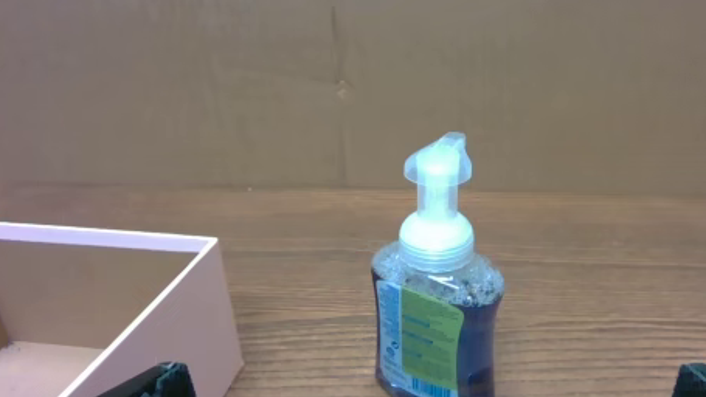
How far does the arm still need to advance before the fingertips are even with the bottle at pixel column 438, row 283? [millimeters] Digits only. 163
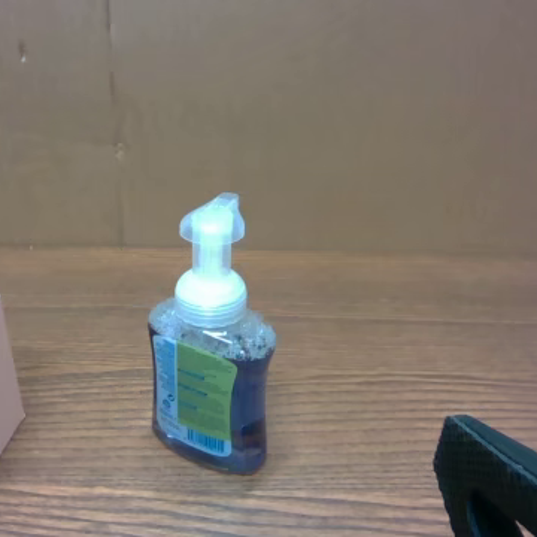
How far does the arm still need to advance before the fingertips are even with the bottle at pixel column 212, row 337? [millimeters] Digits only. 163
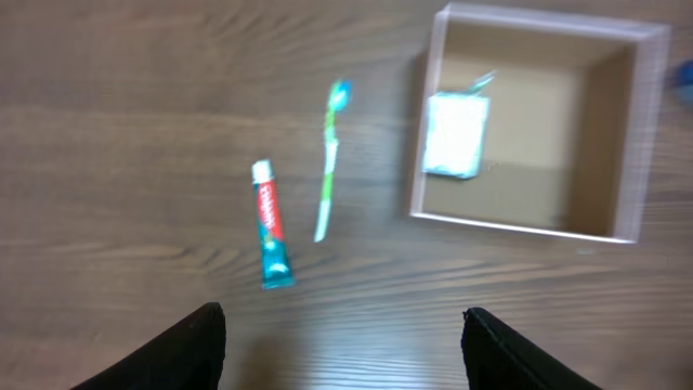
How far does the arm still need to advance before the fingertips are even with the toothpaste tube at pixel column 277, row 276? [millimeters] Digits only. 252
